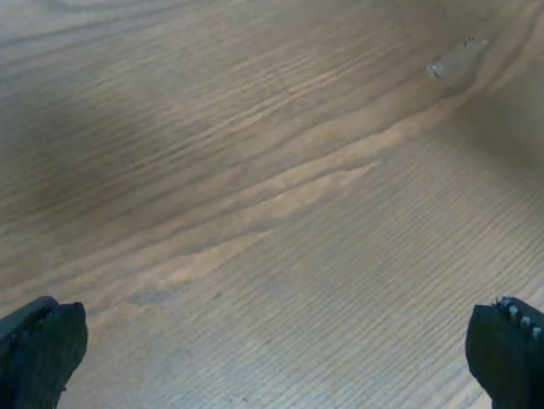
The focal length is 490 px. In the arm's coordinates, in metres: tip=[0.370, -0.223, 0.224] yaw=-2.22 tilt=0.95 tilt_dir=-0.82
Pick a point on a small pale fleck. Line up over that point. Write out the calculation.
Small pale fleck: at (456, 60)
Where the gripper would land: (191, 377)
Offset right in the image ≈ 0.218 m
Offset up in the image ≈ 0.270 m
Image right, in the arm's axes = (cos(yaw), sin(yaw)) = (cos(-2.22), sin(-2.22)) = (-0.605, -0.797)
Image up, in the arm's axes = (-sin(yaw), cos(yaw)) = (0.797, -0.605)
Move = offset right × image right + offset up × image up = 0.218 × (-0.605, -0.797) + 0.270 × (0.797, -0.605) = (0.083, -0.337) m
Target = tip + move = (0.370, -0.223) + (0.083, -0.337) = (0.453, -0.560) m
Length of the move = √(0.083² + (-0.337)²) = 0.347 m
Lined up already (within 0.02 m)? 0.347 ≥ 0.02, so no
